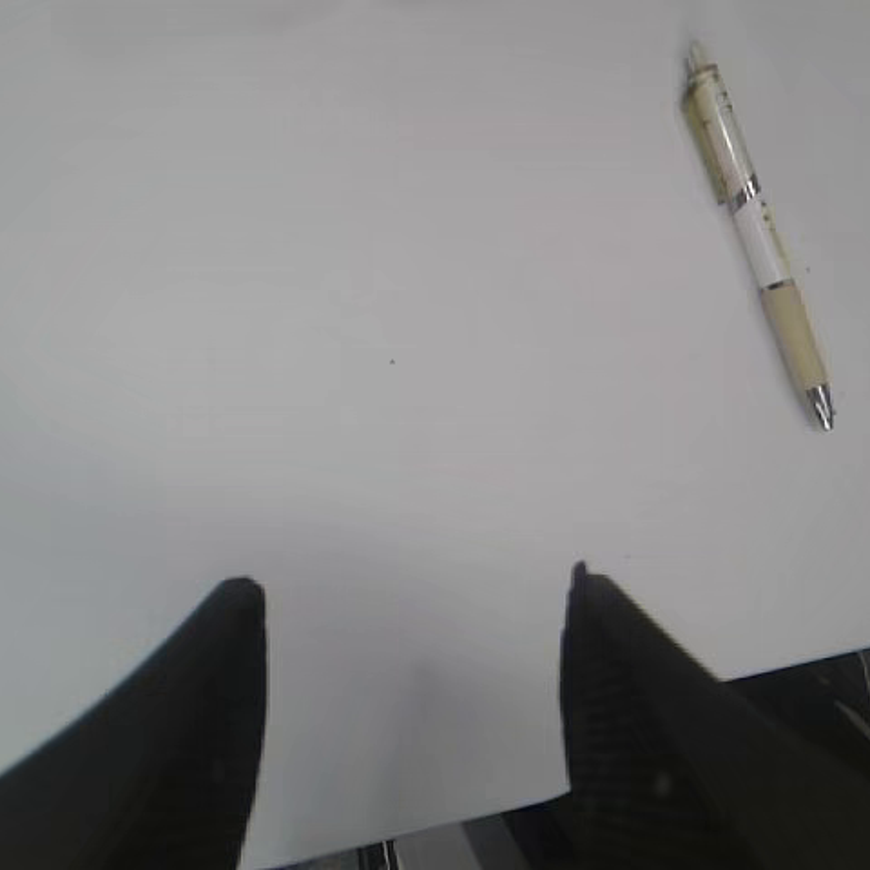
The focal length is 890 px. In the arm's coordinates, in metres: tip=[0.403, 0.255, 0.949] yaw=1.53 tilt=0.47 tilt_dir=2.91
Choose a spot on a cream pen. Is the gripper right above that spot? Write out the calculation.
Cream pen: at (756, 227)
Going straight down, the gripper lands at: (353, 547)
Gap right in the picture: about 0.141 m
Gap up in the picture: about 0.115 m
Picture right, in the arm's axes = (cos(yaw), sin(yaw)) = (cos(1.53), sin(1.53)) = (0.041, 0.999)
Picture up, in the arm's axes = (-sin(yaw), cos(yaw)) = (-0.999, 0.041)
Move = gap right * picture right + gap up * picture up = 0.141 * (0.041, 0.999) + 0.115 * (-0.999, 0.041) = (-0.109, 0.146) m
Goal = tip + move = (0.403, 0.255) + (-0.109, 0.146) = (0.294, 0.401) m
Distance to move = sqrt((-0.109)^2 + 0.146^2) = 0.182 m
Lined up (within 0.02 m)? 0.182 >= 0.02, so no
